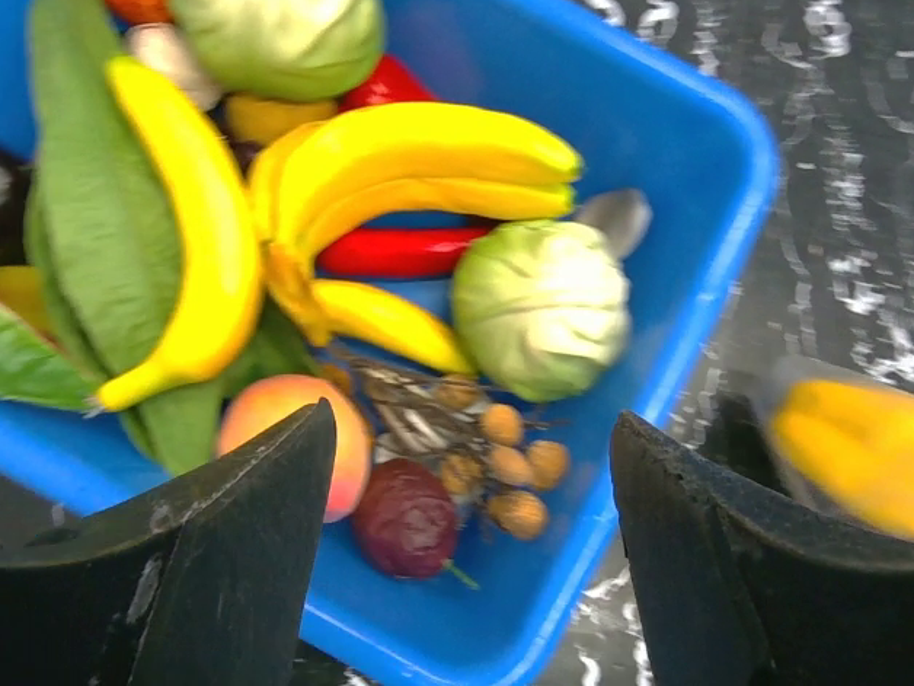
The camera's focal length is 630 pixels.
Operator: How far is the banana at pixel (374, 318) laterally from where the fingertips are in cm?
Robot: Left 5.7 cm
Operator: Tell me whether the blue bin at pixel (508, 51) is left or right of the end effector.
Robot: Right
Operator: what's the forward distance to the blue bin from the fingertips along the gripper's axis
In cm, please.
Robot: About 24.7 cm
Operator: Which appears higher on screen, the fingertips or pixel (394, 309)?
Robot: Pixel (394, 309)
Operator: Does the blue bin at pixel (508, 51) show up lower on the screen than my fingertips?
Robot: No
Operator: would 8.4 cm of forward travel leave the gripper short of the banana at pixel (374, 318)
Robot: Yes
